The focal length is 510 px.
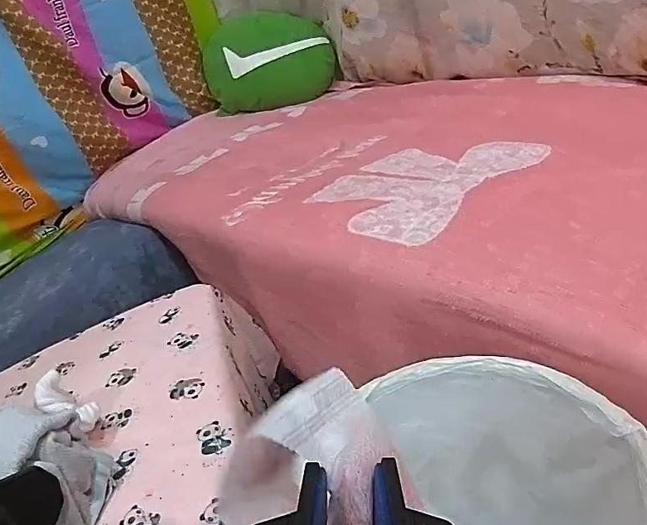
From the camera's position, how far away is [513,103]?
0.774 m

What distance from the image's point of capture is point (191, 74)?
130.2 centimetres

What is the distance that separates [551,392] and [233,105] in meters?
1.204

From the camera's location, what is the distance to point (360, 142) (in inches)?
31.04

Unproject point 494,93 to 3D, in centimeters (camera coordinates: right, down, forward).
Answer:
(29.9, -31.3, 85.6)

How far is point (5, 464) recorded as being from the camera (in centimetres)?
11.8

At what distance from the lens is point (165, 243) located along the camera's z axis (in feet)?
3.007

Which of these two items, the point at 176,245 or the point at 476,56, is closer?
the point at 176,245

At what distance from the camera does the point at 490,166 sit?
0.571 metres

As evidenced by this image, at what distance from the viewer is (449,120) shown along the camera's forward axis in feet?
2.520

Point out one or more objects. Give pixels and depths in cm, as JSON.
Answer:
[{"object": "pink blanket", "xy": [639, 298], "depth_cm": 31.5}]

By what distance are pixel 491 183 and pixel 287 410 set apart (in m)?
0.465

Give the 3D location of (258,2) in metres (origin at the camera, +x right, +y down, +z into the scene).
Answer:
(-0.184, -0.736, 1.305)

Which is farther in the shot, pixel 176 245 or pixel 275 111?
pixel 275 111

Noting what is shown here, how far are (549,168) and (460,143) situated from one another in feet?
0.522

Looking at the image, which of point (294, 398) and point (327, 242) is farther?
point (327, 242)

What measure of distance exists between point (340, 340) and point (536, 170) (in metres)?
0.287

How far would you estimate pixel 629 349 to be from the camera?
0.286 meters
